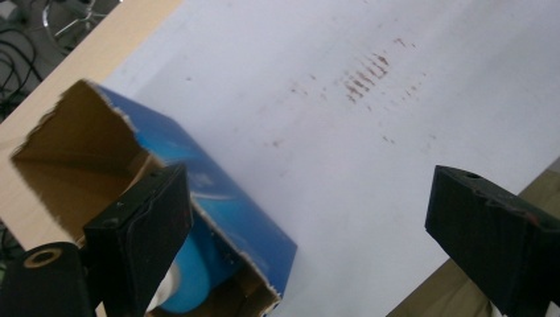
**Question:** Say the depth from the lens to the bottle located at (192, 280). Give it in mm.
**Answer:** 217 millimetres

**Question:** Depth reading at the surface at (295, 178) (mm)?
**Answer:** 383 millimetres

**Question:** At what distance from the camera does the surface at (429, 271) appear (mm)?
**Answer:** 360 millimetres

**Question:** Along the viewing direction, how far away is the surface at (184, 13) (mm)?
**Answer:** 414 millimetres

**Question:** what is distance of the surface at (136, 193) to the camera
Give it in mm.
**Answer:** 76 millimetres

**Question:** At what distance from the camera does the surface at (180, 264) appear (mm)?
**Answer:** 216 millimetres

